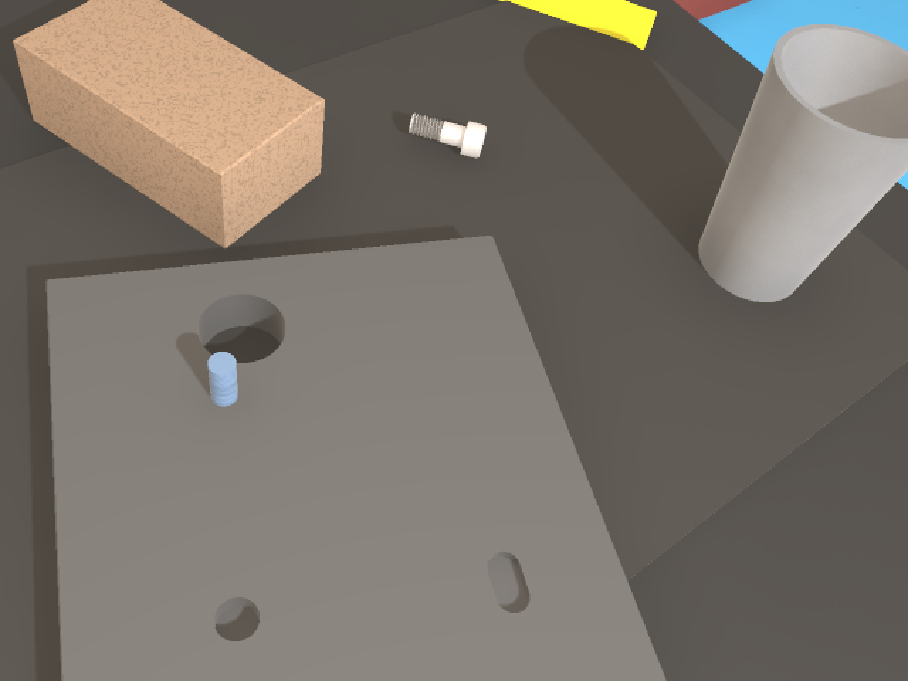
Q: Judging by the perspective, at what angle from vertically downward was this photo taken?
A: 37 deg
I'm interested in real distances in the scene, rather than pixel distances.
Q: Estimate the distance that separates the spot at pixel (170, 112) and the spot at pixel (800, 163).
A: 9 inches
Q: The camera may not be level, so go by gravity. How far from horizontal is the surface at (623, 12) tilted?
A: 0 deg
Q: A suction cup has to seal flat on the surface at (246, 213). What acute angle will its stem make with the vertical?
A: 90 deg
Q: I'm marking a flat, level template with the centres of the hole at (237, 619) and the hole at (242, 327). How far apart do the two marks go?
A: 4 inches
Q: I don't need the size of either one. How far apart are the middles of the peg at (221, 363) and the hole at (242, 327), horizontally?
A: 1 inch
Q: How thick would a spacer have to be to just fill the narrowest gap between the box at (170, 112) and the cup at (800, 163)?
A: 7 inches
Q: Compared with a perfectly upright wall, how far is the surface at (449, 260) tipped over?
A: 90 deg
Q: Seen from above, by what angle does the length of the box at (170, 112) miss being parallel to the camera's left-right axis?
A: 34 deg
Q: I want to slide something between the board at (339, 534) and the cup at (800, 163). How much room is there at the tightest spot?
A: 4 inches
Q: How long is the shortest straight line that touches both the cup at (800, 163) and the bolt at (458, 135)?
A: 4 inches
